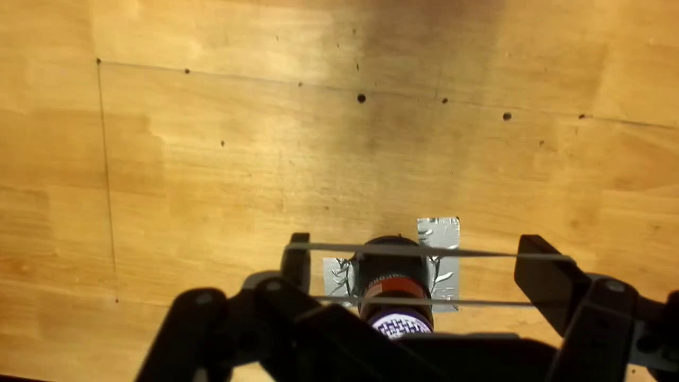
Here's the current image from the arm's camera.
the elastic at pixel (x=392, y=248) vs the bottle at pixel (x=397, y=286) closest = the bottle
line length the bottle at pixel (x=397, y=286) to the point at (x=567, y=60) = 28.8 cm
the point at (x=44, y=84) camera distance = 44.9 cm
